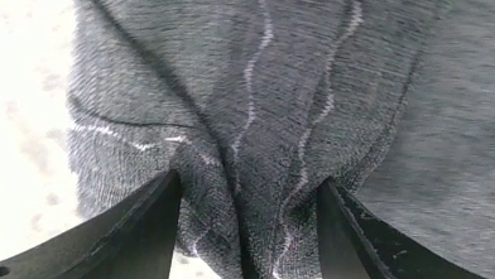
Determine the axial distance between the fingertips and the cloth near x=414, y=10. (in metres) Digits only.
0.02
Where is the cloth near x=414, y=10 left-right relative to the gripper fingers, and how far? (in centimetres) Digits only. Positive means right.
4
